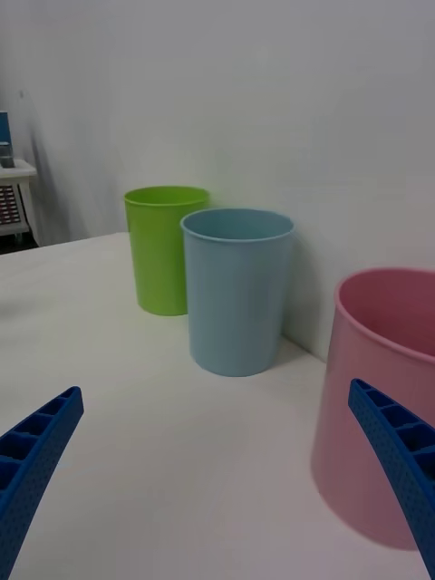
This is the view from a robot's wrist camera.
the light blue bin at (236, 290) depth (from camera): 48cm
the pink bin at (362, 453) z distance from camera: 31cm
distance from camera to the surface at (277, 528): 35cm
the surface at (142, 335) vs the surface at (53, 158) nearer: the surface at (142, 335)
